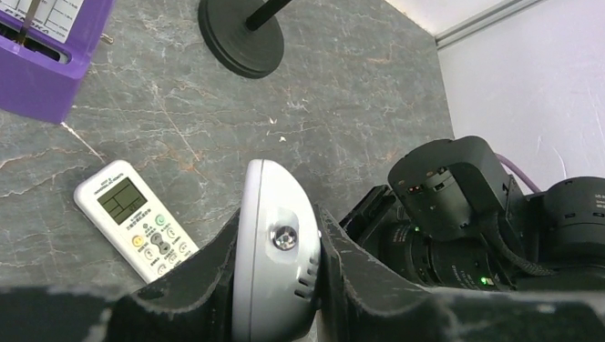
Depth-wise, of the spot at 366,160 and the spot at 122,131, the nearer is the spot at 122,131.
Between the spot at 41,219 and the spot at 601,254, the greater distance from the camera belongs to the spot at 41,219.
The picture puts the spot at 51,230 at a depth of 10.8 in.
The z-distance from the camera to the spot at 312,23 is 22.7 in.
